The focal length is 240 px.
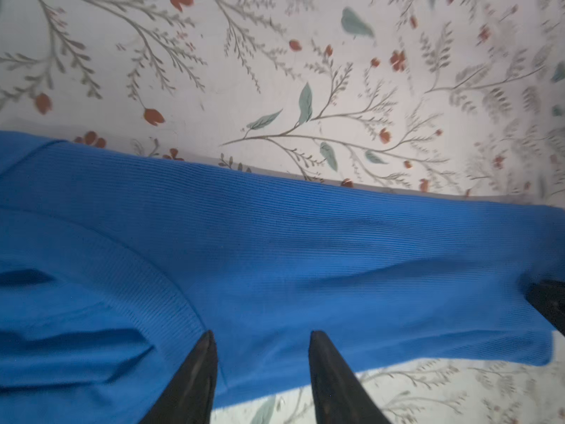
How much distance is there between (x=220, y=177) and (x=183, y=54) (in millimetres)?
79

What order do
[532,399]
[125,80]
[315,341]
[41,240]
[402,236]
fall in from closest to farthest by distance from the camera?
[315,341] < [41,240] < [125,80] < [402,236] < [532,399]

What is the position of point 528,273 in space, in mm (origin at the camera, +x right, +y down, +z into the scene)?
(244, 57, 254)

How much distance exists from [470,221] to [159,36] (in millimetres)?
285

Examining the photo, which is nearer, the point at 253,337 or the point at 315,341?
the point at 315,341

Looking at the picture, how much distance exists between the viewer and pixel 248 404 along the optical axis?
0.544 feet

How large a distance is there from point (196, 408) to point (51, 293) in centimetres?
10.7

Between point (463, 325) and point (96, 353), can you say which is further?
point (463, 325)

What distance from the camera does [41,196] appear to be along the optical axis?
0.119m

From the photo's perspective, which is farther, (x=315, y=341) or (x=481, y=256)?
(x=481, y=256)

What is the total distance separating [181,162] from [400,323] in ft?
0.668

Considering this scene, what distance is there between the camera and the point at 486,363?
0.243 metres

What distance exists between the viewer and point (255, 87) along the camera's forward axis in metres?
0.165

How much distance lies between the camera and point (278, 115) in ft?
0.559

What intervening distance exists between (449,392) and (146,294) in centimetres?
27.3

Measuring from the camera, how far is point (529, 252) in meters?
0.253

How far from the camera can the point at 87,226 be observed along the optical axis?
4.97 inches

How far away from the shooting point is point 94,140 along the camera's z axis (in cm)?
13.3

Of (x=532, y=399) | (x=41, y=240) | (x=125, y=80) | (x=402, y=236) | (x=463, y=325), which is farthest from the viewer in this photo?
(x=532, y=399)

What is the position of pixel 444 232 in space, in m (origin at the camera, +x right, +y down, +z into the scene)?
(0.141, 0.017, 0.218)

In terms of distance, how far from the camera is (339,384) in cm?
6.7

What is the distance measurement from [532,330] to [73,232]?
1.296 feet

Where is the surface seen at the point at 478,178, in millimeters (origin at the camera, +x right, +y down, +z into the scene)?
(185, -29, 237)
